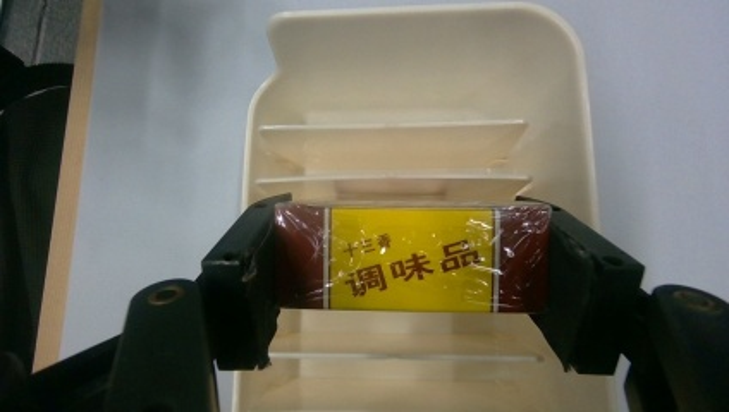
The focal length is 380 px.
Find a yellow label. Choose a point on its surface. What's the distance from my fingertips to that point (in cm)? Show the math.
Where the fingertips would meet: pixel (393, 227), depth ≈ 11.2 cm
Yellow label: pixel (411, 254), depth ≈ 8.1 cm
Forward = object depth - fingertip depth = 8.1 - 11.2 = -3.1 cm
Right of the fingertips ≈ 0.1 cm
Down from the fingertips ≈ 0.4 cm
Total distance = √(forward² + right² + down²) = √((-3.1)² + 0.1² + 0.4²) = 3.1 cm
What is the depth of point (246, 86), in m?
0.25
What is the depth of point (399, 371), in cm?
21.5
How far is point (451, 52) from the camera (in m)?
0.17
